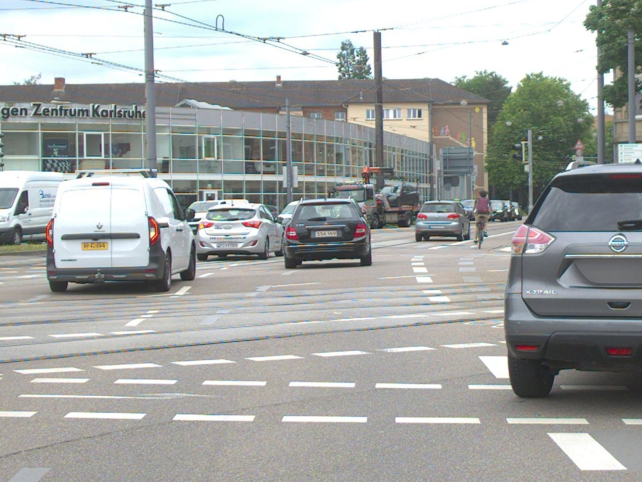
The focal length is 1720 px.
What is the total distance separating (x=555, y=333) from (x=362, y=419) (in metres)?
1.38

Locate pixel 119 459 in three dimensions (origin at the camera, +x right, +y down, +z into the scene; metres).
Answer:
(-1.12, 1.20, 9.59)

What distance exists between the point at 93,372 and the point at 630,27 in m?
57.9

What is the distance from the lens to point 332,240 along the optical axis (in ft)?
110

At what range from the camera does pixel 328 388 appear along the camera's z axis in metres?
12.9

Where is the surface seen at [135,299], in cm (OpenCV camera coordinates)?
(-258, 81, 2405)

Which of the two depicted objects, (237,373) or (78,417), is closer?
(78,417)

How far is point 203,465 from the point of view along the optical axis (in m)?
9.42

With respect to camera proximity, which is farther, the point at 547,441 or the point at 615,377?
the point at 615,377

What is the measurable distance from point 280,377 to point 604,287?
11.4 feet

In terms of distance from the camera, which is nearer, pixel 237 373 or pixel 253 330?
pixel 237 373

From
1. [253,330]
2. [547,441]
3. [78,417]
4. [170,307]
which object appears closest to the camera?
[547,441]

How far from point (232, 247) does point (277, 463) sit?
32730mm

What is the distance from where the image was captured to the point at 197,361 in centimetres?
1459

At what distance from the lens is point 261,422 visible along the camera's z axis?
1106 cm

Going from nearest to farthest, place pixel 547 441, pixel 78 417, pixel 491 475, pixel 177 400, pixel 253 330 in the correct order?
pixel 491 475, pixel 547 441, pixel 78 417, pixel 177 400, pixel 253 330

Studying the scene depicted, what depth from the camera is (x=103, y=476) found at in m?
9.02

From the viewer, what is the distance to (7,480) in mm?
8870

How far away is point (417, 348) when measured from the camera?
15.8m

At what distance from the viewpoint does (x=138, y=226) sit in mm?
25180

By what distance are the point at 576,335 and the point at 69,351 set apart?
5746mm

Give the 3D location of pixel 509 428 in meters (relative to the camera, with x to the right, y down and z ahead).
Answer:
(1.19, 1.18, 10.87)

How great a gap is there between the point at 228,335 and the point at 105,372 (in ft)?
10.9
